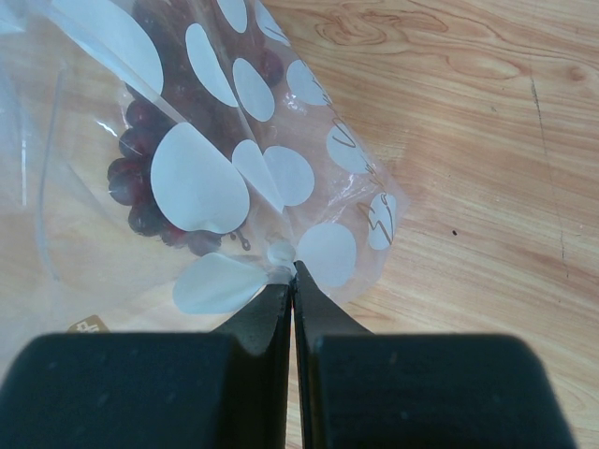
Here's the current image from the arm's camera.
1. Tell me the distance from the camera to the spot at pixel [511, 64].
~219 millimeters.
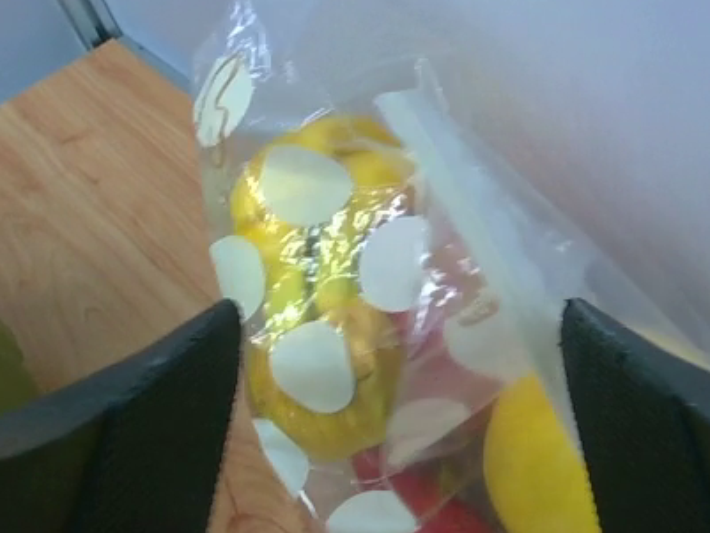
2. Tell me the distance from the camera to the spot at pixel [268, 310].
~195 millimeters.
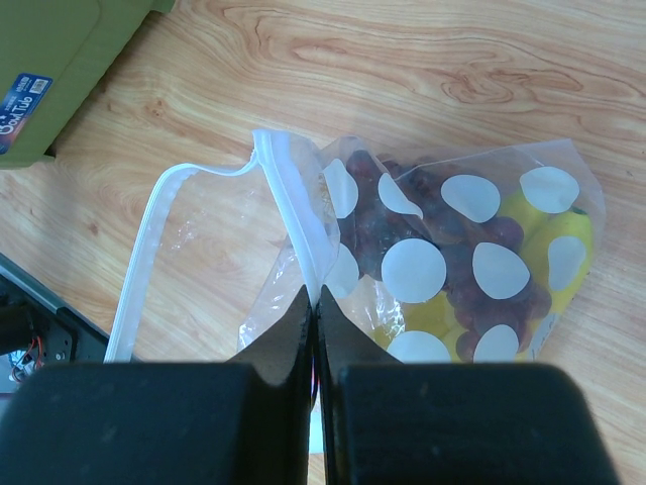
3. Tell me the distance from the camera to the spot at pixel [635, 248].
~228 millimeters.
